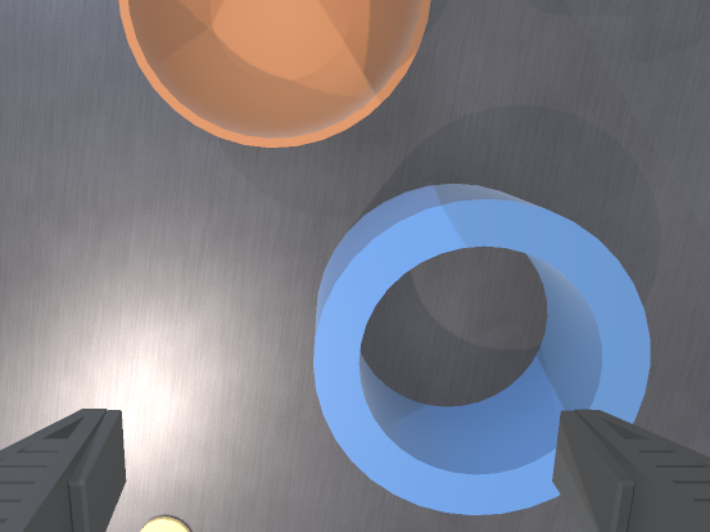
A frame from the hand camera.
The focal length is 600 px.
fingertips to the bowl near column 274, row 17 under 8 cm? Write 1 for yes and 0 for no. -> 0
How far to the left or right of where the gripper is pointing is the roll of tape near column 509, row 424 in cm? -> right by 7.1
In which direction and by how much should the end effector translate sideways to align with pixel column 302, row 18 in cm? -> left by 0.4
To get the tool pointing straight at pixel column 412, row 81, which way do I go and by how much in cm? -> right by 3.7, up by 6.0
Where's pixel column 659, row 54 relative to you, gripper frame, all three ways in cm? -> right by 12.5, up by 6.9, forward by 13.4
